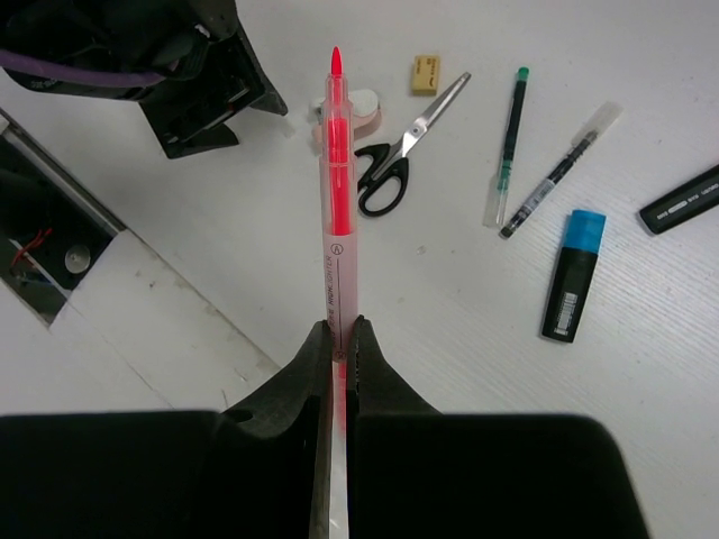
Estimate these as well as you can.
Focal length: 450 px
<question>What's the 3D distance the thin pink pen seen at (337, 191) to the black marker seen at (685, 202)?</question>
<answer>0.336 metres</answer>
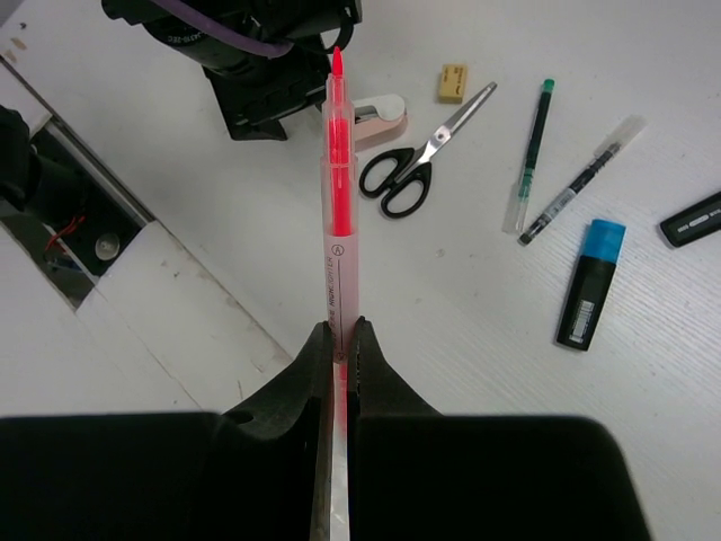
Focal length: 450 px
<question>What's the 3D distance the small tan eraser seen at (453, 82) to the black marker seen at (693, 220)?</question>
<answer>0.227 metres</answer>
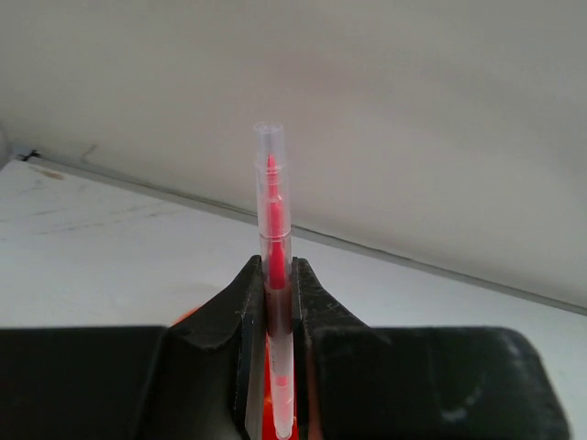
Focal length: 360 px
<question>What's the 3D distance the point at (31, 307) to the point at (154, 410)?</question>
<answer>0.445 metres</answer>
